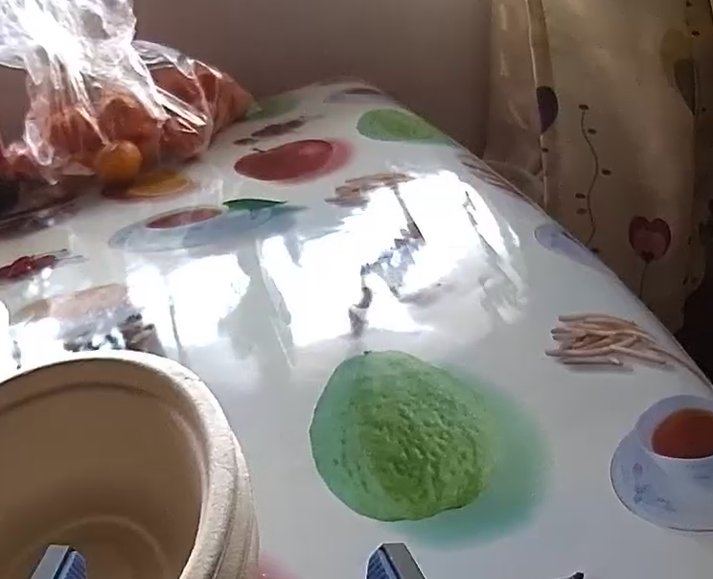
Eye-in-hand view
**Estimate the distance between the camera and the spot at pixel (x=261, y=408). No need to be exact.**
Estimated at 24 centimeters.

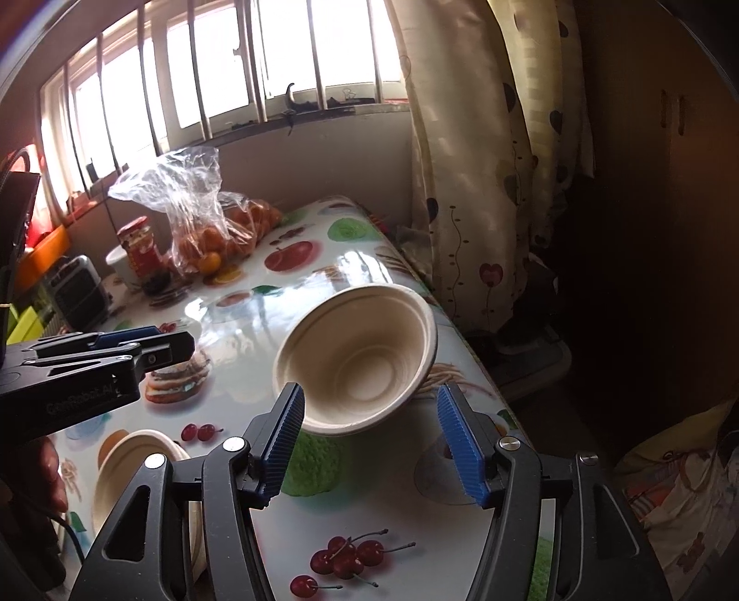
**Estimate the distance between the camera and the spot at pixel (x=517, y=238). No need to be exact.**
Estimated at 42 centimeters.

